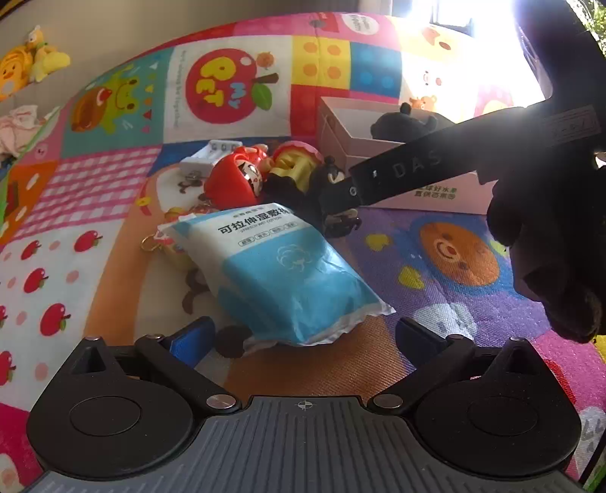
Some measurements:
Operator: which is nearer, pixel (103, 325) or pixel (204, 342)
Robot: pixel (204, 342)
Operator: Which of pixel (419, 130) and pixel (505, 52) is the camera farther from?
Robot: pixel (505, 52)
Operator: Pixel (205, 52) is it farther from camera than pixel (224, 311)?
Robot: yes
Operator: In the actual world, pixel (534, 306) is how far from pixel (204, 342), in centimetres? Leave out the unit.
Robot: 25.1
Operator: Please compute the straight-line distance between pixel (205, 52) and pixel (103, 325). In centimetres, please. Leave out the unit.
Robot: 41.9
